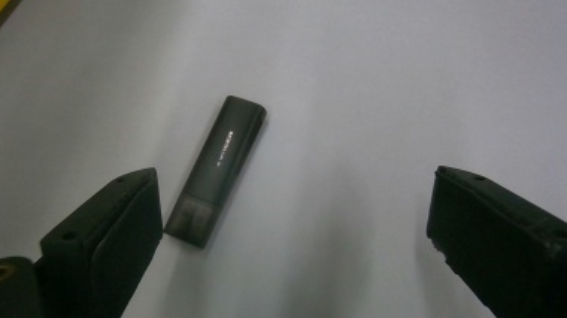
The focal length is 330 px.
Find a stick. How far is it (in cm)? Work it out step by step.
Pixel: (218, 167)
Edge pixels: (183, 241), (248, 100)
Apparent size = √((248 − 183)² + (241 − 100)²) = 155 px
Actual size ≈ 6.2 cm
Depth = focal length × actual size ÷ apparent size = 330 × 6.2 ÷ 155 = 13.2 cm
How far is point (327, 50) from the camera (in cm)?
16.0
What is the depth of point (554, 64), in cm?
15.9
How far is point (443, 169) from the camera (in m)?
0.09
